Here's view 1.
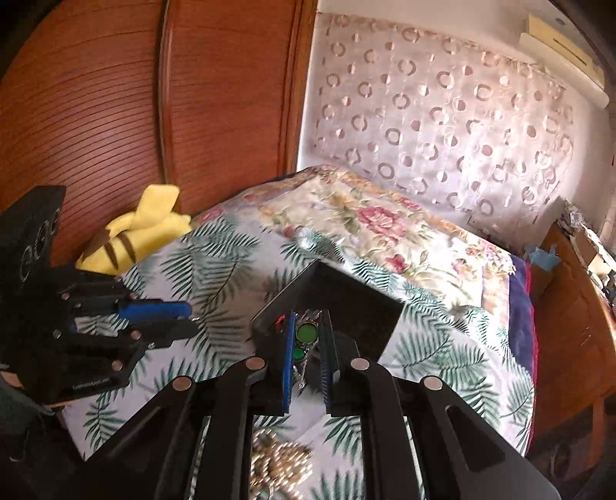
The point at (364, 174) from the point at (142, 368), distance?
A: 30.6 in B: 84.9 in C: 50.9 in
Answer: B: 84.9 in
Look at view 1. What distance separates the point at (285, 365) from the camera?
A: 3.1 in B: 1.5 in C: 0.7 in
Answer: A: 3.1 in
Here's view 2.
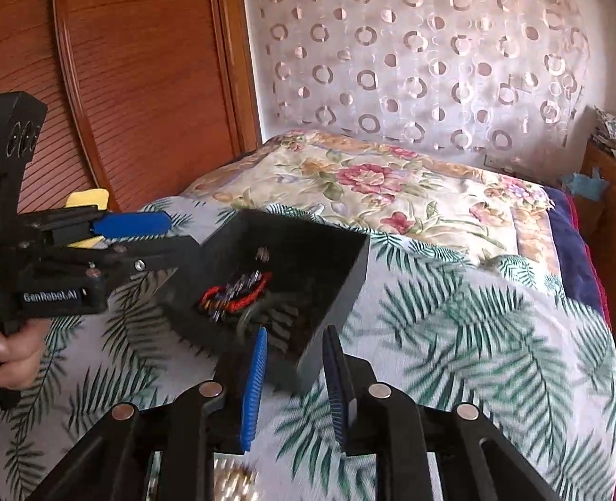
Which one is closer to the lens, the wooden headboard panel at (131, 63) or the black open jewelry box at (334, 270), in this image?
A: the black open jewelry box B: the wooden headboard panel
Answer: A: the black open jewelry box
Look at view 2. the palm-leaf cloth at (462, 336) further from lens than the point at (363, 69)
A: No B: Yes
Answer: A: No
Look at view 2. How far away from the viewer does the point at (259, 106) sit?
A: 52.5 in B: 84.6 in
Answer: B: 84.6 in
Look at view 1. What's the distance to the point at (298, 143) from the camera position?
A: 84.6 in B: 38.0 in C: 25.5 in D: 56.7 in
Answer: A: 84.6 in
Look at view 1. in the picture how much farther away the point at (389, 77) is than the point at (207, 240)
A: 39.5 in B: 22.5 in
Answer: A: 39.5 in
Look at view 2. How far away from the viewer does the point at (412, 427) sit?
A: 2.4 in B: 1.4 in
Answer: A: 2.4 in
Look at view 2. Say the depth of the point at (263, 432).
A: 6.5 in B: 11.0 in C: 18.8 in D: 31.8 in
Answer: A: 6.5 in
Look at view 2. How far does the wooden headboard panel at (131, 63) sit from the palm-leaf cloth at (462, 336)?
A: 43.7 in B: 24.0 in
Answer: A: 43.7 in
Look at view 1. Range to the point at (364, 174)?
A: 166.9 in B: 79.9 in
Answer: B: 79.9 in
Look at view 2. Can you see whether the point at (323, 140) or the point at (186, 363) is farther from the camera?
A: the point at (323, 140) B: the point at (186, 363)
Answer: A: the point at (323, 140)
